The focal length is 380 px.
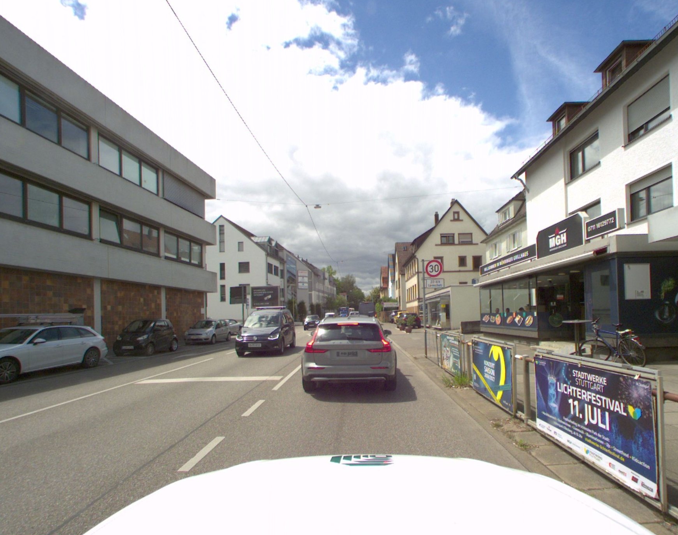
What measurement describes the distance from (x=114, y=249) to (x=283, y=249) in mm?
47000

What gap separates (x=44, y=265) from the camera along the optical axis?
15.4m

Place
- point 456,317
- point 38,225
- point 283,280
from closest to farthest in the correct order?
point 38,225
point 456,317
point 283,280

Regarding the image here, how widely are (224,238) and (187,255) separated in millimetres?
31223

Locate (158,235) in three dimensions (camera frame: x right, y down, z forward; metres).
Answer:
(-10.94, -1.83, 24.07)

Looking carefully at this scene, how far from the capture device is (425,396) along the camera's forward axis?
6.70 m

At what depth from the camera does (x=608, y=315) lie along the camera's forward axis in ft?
30.5

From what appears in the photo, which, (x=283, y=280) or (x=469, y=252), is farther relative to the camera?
(x=283, y=280)

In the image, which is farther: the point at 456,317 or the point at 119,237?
the point at 456,317

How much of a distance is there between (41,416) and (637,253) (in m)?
12.7

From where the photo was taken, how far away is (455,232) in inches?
1650

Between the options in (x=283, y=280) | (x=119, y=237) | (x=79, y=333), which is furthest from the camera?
(x=283, y=280)

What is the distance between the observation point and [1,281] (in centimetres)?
1431

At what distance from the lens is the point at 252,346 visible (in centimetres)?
1434

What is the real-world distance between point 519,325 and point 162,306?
794 inches

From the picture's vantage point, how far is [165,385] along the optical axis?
8553 millimetres

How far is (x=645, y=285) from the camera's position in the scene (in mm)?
8935

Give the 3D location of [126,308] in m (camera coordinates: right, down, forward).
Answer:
(-11.26, 2.25, 20.61)

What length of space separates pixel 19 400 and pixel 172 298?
57.6 ft

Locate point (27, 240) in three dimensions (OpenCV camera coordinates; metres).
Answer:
(-11.58, -0.92, 14.93)

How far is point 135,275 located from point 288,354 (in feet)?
36.4

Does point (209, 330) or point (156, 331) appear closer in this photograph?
point (156, 331)

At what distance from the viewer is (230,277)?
5678 centimetres
